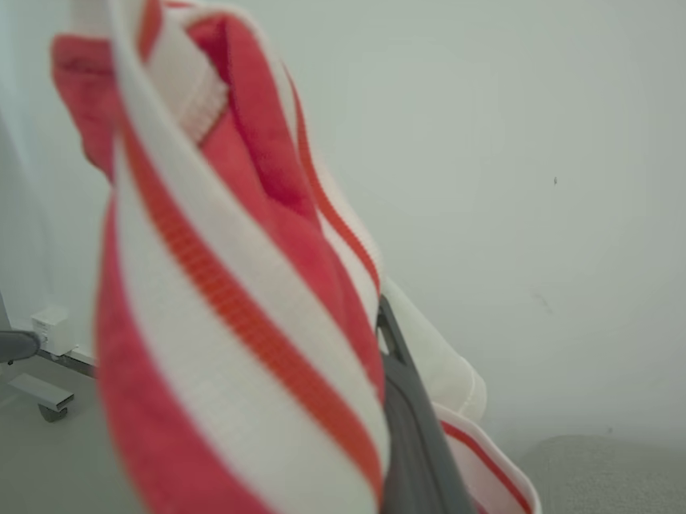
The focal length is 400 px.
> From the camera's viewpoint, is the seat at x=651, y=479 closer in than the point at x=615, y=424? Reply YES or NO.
YES
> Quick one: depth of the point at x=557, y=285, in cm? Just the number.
50.5
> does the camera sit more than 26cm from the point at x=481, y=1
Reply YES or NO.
YES
